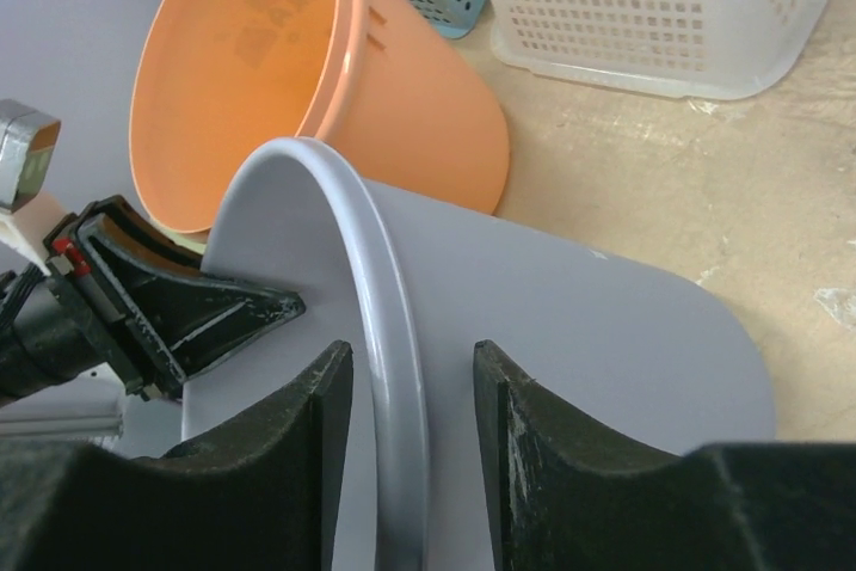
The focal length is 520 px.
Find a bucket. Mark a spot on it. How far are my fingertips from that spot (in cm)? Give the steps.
Where the fingertips would meet: pixel (412, 348), depth ≈ 15.0 cm
Bucket: pixel (332, 71), depth ≈ 28.2 cm
Forward = object depth − fingertip depth = 28.2 − 15.0 = 13.2 cm
Right of the fingertips ≈ -4.5 cm
Down from the fingertips ≈ -13.8 cm
Total distance = √(forward² + right² + down²) = √(13.2² + (-4.5)² + (-13.8)²) = 19.6 cm
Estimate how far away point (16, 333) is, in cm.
26.3
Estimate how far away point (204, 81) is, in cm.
44.3
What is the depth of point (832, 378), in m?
0.326
